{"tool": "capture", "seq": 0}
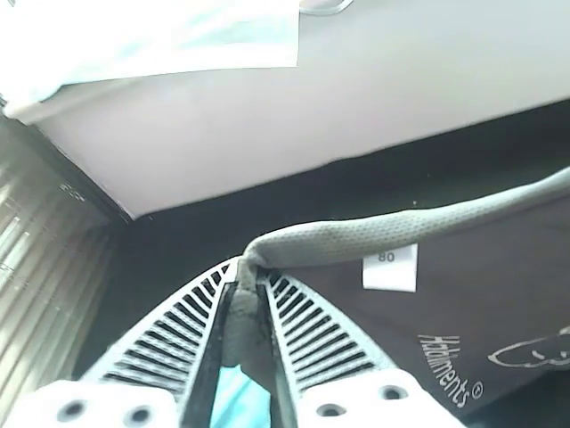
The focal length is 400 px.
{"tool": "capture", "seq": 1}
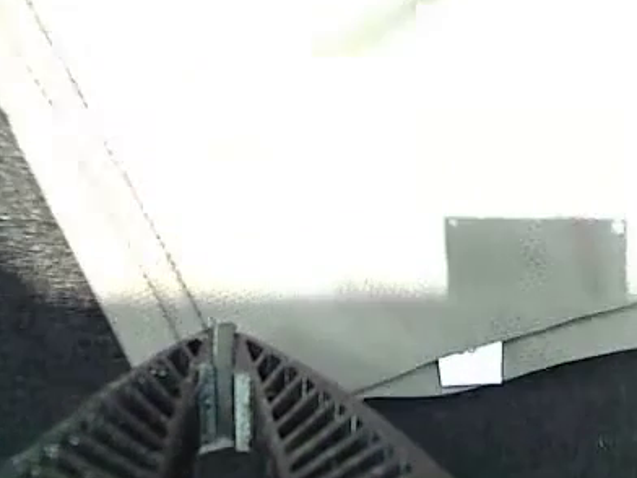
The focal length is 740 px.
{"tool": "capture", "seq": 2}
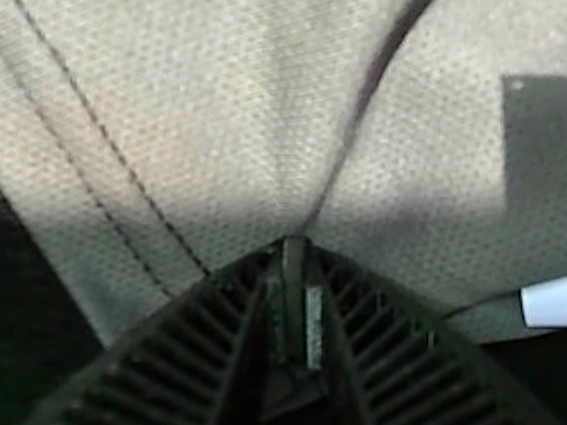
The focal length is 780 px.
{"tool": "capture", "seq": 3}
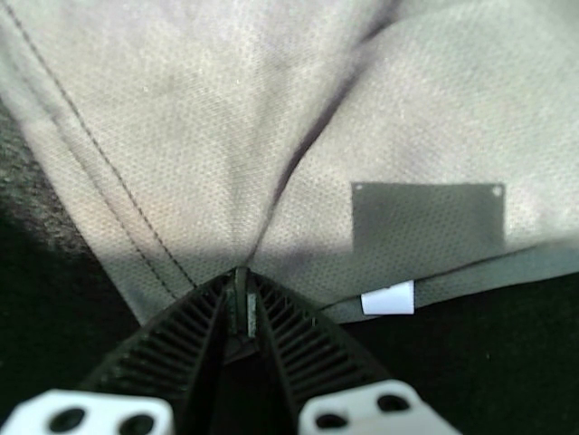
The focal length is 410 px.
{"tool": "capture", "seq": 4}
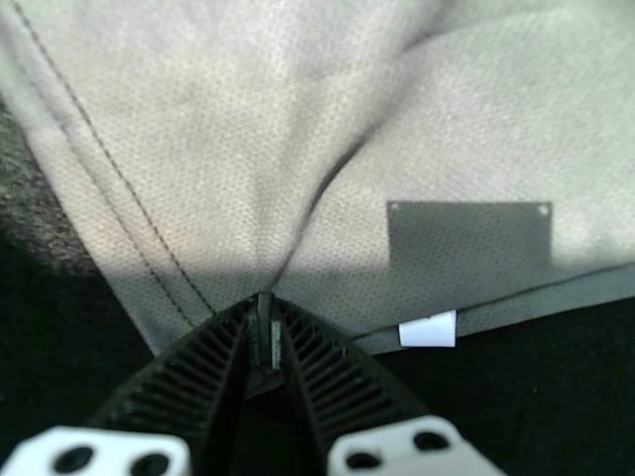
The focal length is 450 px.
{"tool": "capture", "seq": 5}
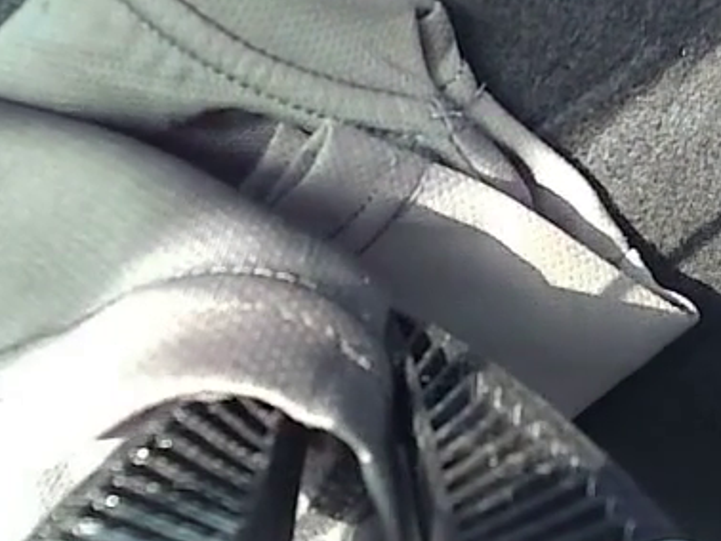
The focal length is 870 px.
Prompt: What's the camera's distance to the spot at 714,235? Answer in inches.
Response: 6.7

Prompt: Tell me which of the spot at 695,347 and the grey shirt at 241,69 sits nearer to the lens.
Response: grey shirt at 241,69

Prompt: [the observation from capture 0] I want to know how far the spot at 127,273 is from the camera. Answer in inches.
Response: 28.0

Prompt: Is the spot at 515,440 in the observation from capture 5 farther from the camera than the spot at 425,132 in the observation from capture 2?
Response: No.

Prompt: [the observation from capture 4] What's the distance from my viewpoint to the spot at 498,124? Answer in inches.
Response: 5.0

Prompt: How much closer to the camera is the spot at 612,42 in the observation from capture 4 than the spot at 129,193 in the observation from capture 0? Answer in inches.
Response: 23.2

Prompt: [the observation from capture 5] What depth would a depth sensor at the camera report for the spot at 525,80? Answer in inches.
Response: 6.5

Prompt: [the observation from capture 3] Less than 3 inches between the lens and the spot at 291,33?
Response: No.

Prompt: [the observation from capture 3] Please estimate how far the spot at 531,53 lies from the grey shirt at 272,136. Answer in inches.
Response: 3.1

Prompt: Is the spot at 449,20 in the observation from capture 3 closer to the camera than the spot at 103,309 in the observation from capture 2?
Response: Yes.

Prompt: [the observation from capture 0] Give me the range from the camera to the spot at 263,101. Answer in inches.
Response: 22.9

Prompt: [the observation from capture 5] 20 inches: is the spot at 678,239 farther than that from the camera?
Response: No.

